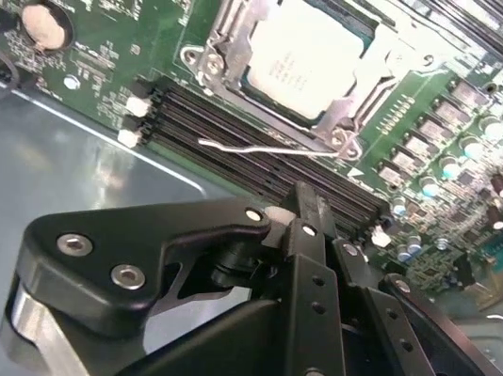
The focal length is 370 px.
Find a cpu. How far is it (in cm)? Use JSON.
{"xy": [302, 58], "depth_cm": 16.5}
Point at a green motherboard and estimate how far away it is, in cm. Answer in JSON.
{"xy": [451, 236], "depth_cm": 22.7}
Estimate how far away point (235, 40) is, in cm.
16.6
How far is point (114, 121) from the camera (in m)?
0.210
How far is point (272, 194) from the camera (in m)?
0.224
